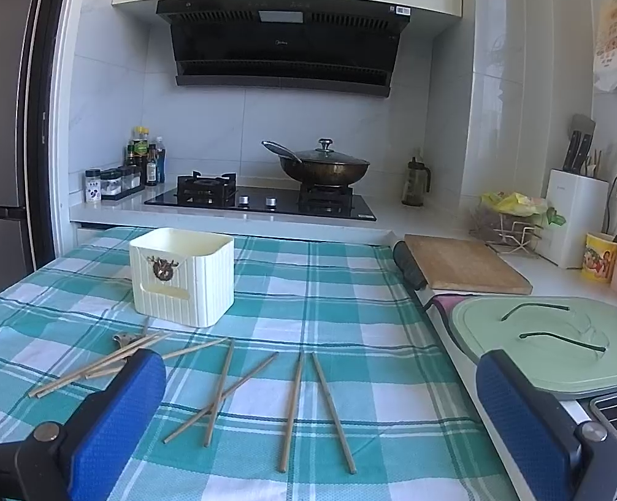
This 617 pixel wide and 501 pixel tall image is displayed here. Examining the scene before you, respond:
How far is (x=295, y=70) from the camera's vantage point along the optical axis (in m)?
1.36

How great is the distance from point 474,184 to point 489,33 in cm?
50.3

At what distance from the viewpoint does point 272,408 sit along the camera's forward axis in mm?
430

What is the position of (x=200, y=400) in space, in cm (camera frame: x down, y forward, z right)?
(18.5, 42.8, -13.3)

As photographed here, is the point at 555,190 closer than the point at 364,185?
Yes

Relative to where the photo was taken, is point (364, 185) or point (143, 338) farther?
point (364, 185)

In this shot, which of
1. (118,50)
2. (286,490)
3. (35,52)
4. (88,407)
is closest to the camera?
(88,407)

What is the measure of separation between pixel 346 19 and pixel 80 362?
1.28 meters

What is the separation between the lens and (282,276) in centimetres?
83.1

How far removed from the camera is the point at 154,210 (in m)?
1.09

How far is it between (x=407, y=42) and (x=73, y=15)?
130.8 centimetres

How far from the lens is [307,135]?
1543 millimetres

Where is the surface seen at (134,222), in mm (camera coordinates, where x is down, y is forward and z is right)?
(-81, 1069, -534)

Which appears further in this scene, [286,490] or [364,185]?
[364,185]

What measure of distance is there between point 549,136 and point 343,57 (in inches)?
31.98

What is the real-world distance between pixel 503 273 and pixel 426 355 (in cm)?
29.3

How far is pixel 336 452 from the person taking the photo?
1.204 feet

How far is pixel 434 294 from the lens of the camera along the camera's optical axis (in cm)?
63.7

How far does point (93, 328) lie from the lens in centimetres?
54.2

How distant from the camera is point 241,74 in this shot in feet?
4.53

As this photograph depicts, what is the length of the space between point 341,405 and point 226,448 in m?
0.16

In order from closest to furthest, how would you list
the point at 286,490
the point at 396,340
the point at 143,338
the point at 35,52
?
the point at 286,490 < the point at 143,338 < the point at 396,340 < the point at 35,52

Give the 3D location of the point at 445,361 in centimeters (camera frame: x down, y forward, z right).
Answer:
(17.1, 53.4, 20.9)
